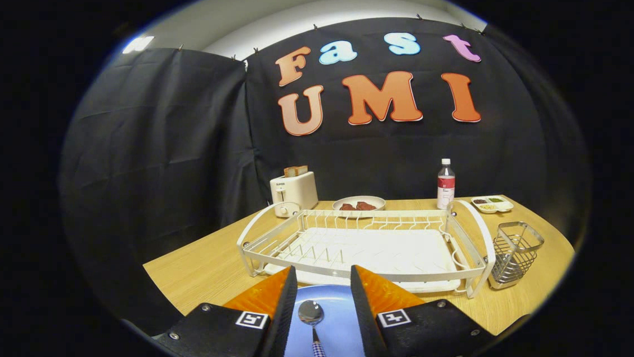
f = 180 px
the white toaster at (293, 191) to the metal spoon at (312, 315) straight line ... 51.2 centimeters.
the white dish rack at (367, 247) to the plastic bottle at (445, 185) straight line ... 34.7 centimeters.
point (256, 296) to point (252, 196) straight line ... 109.5 centimeters.
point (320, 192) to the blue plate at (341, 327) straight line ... 84.0 centimeters.
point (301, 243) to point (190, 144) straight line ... 82.8 centimeters.
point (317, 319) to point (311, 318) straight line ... 0.8 centimeters.
